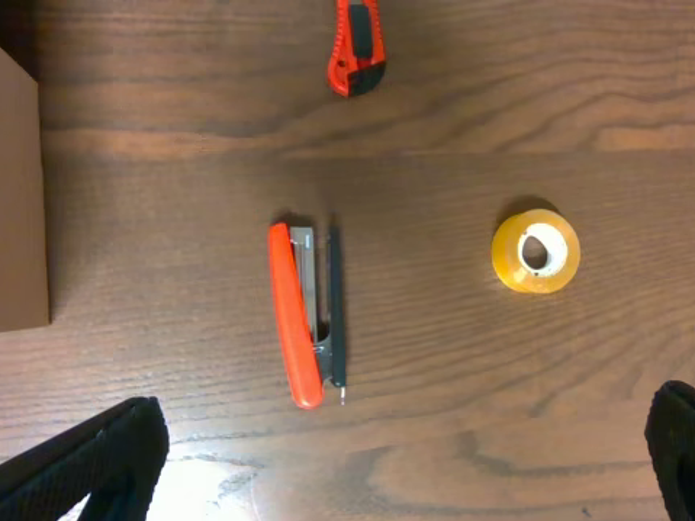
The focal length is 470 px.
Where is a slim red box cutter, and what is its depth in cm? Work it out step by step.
Pixel: (357, 57)
Edges: (334, 48), (383, 48)
Apparent size = 383 - 334 = 49 px
Real size ≈ 3.1 cm
Distance = focal length × real size / apparent size = 470 × 3.1 / 49 = 29.7 cm
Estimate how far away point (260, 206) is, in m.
0.281
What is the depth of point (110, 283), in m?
0.256
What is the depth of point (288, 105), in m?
0.290
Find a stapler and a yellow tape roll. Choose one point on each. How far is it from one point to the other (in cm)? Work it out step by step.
Stapler: at (312, 353), depth ≈ 26.2 cm
Yellow tape roll: at (541, 225), depth ≈ 30.8 cm
Difference in the image plane ≈ 16.1 cm
Depth difference = 30.8 - 26.2 = 4.6 cm
Distance = √(difference in the image plane² + depth difference²) = √(16.1² + 4.6²) = 16.7 cm
